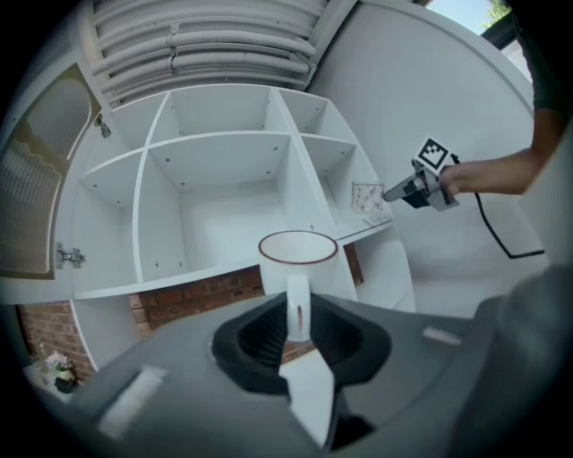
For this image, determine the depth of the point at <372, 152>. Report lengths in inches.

27 in

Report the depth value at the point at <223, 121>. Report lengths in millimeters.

485 mm

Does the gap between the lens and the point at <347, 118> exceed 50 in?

No

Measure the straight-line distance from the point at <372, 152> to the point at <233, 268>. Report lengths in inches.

36 in

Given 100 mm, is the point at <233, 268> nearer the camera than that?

No

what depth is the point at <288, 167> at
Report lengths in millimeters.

408 mm

